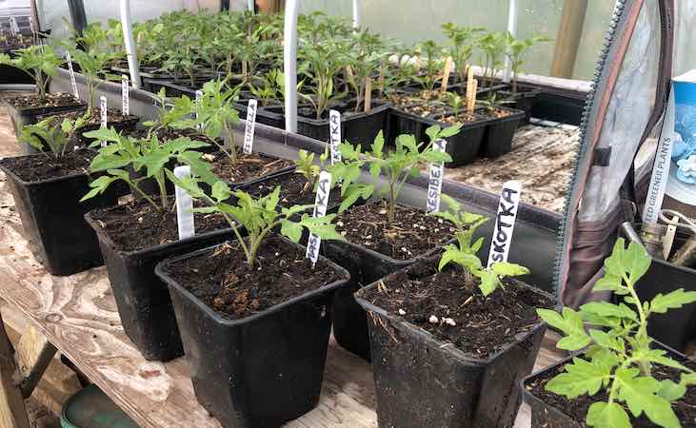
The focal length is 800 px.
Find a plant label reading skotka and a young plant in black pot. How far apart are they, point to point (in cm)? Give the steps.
Plant label reading skotka: at (319, 213), depth ~ 49.8 cm
Young plant in black pot: at (146, 233), depth ~ 52.8 cm
Difference across the image ~ 11.6 cm
Depth difference = 52.8 - 49.8 = 3.0 cm
Total distance = sqrt(difference across the image**2 + depth difference**2) = sqrt(11.6**2 + 3.0**2) = 12.0 cm
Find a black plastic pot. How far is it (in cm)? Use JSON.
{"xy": [359, 279], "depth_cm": 51.4}
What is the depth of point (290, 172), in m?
0.66
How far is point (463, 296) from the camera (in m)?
0.45
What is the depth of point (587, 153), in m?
0.46
